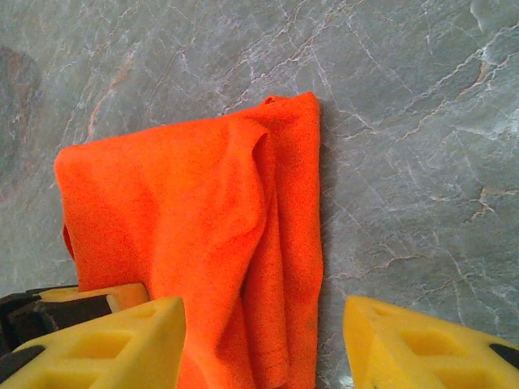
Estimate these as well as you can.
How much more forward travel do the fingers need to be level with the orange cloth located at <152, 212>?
10.4 centimeters.
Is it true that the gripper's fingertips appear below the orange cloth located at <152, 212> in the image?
Yes.
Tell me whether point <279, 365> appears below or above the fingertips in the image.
Below.
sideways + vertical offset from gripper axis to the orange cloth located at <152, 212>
7.0 centimeters left and 2.6 centimeters down.
